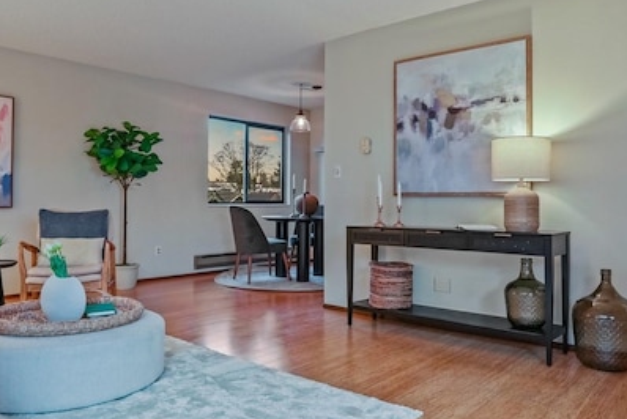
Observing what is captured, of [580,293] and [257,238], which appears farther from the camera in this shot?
[257,238]

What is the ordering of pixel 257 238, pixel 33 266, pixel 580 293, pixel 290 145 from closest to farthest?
pixel 580 293
pixel 33 266
pixel 257 238
pixel 290 145

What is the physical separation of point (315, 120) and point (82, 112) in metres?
3.50

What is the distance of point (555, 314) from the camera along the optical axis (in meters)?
3.39

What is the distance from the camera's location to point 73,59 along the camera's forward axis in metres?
5.76

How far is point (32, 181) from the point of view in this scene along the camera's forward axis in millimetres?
5575

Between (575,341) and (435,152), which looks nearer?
(575,341)

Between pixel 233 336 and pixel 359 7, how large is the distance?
8.50 feet

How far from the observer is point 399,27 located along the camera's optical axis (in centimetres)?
436

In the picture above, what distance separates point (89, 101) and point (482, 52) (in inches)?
167

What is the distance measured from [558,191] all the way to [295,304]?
2.58 metres

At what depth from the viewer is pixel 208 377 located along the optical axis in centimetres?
279

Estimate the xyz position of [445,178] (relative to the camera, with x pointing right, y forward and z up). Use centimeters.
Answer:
(101, 398, 23)

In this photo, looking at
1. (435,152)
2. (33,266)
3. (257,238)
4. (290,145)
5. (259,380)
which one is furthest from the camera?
(290,145)

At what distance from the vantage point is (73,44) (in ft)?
17.2

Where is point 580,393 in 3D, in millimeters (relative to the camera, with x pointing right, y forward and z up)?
(1330, 2497, -914)

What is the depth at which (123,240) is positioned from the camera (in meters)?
6.24

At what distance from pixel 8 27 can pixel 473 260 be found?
429 cm

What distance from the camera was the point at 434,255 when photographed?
4062 mm

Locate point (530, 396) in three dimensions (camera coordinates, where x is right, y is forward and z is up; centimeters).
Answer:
(106, 248, -92)

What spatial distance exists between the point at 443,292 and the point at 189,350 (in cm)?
191

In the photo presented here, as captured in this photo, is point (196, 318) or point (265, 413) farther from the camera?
point (196, 318)

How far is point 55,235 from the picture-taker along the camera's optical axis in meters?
5.01
